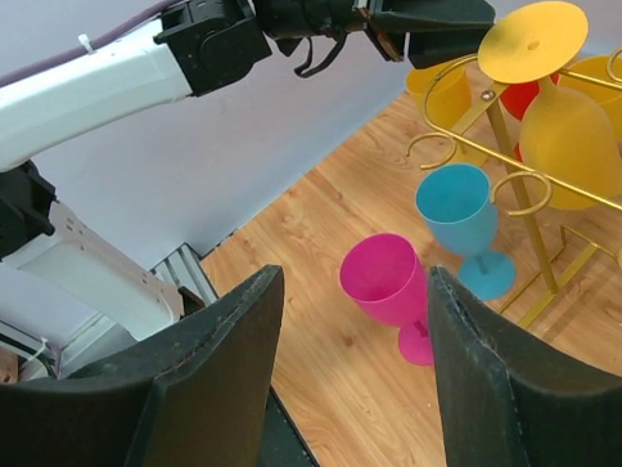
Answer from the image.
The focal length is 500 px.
- distance from fingertips to the blue goblet: 445 mm.
